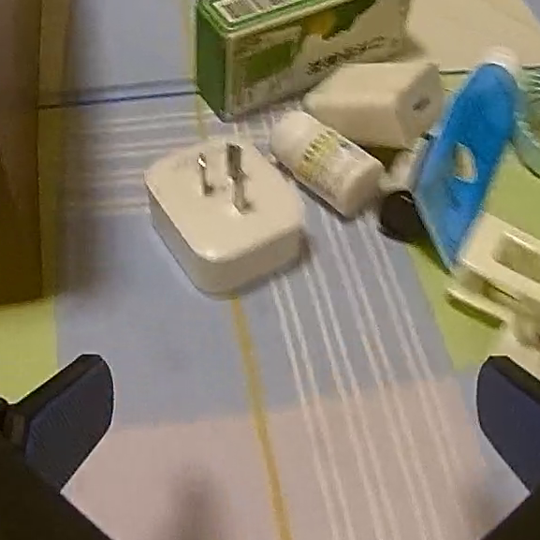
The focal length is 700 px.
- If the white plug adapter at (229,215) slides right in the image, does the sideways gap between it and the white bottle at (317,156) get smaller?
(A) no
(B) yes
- B
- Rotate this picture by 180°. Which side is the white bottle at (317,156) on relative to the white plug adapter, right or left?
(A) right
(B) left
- B
